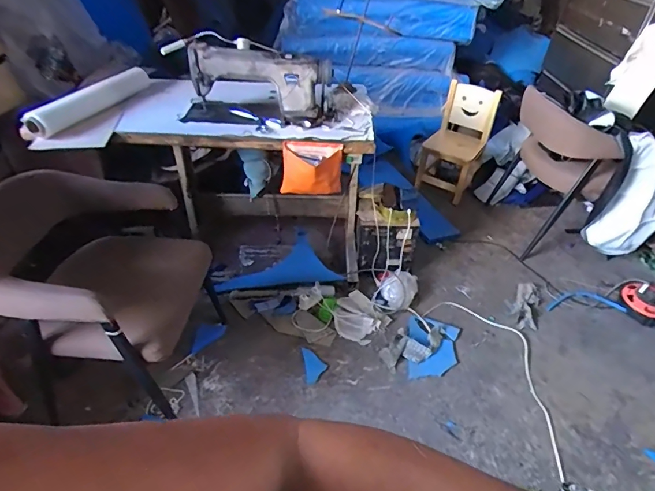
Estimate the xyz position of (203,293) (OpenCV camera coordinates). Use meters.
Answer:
(-0.572, 0.219, 1.935)

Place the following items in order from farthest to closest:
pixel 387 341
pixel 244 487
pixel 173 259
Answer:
pixel 387 341
pixel 173 259
pixel 244 487

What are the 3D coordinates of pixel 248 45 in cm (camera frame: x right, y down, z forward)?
(-26.7, -67.5, 142.5)

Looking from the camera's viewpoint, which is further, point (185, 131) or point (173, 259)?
point (185, 131)

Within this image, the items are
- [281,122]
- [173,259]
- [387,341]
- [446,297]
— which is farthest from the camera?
[446,297]

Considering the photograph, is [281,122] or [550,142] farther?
[550,142]

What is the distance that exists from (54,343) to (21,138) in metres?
0.789

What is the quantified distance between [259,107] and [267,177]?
0.401m

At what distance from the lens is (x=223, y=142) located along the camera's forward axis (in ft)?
4.877

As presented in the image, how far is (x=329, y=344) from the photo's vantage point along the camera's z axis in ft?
5.829

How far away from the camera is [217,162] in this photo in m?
2.183

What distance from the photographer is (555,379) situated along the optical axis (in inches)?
66.01

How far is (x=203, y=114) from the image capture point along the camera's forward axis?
1647 millimetres

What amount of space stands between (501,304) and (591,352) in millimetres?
396

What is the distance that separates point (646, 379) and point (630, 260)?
79.3cm

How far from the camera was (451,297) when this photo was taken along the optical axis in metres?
1.974

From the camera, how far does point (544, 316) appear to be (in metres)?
1.927

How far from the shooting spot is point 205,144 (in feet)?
4.868

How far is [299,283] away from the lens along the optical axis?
1935mm

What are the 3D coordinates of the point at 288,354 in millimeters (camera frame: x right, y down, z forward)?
(-157, 439, 1699)

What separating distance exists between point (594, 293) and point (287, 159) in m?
1.688

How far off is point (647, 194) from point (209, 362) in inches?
81.45
